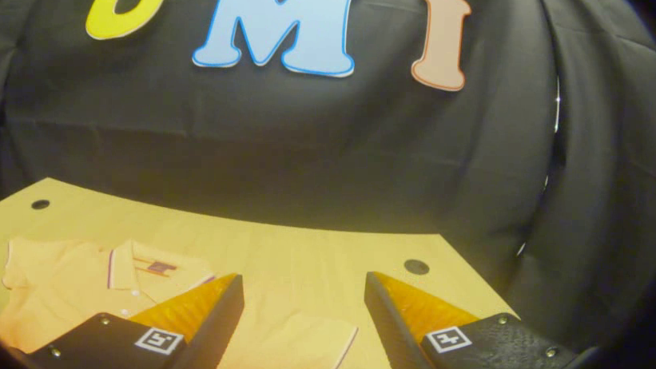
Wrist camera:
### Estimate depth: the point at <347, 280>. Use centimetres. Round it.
40 centimetres

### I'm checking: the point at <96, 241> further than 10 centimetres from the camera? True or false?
true

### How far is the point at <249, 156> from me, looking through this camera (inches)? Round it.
20 inches

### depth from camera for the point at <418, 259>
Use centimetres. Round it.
48 centimetres

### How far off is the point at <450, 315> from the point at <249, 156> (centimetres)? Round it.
49 centimetres

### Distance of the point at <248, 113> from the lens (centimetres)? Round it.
48 centimetres

